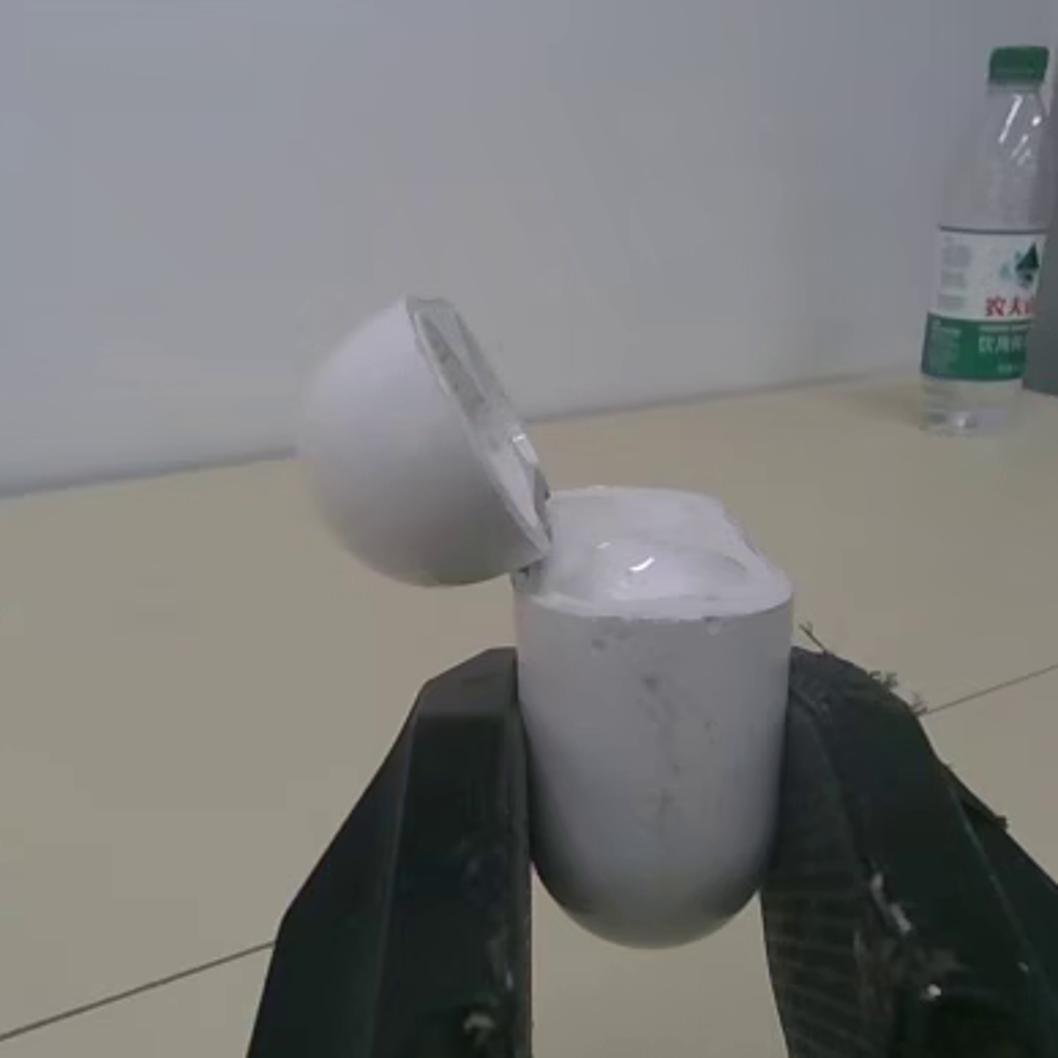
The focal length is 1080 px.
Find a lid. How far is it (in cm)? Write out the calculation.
Pixel: (424, 475)
Edge pixels: (354, 332), (477, 579)
Size in the image = √((477 - 354)² + (579 - 332)²) = 276 px
True size ≈ 2.0 cm
Distance = focal length · true size / size in the image = 1080 · 2.0 / 276 = 7.8 cm
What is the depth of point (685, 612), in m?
0.073
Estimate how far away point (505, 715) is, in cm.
7.8
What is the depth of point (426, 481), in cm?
7.3
